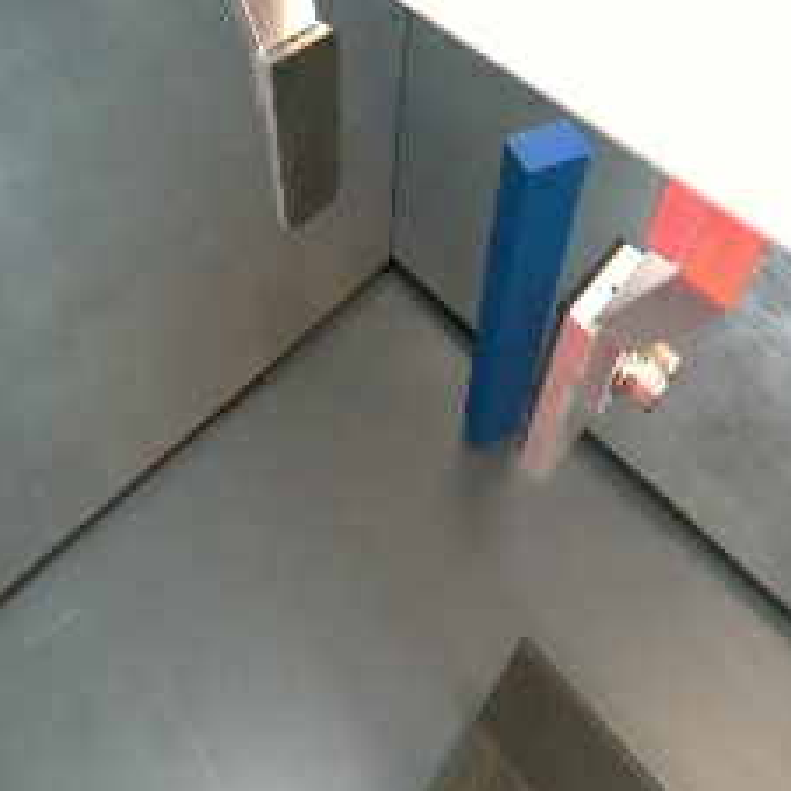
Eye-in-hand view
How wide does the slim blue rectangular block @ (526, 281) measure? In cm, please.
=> Approx. 3.6 cm.
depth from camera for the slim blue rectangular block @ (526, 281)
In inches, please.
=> Approx. 10.4 in.
